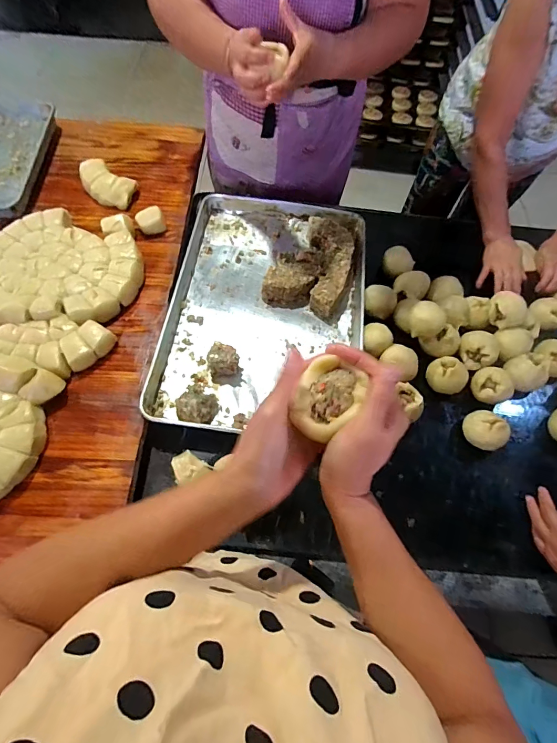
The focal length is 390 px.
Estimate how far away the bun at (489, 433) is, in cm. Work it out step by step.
Opposite edges: (461, 430), (510, 430)
True span ≈ 9.2 cm
Span in the image = 510 - 461 = 49 px
Distance = focal length * true span / span in the image = 390 * 9.2 / 49 = 73.2 cm
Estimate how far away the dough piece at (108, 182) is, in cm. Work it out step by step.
Opposite edges: (78, 168), (131, 202)
True span ≈ 15.4 cm
Span in the image = sqrt((131 - 78)^2 + (202 - 168)^2) = 63 px
Distance = focal length * true span / span in the image = 390 * 15.4 / 63 = 95.3 cm
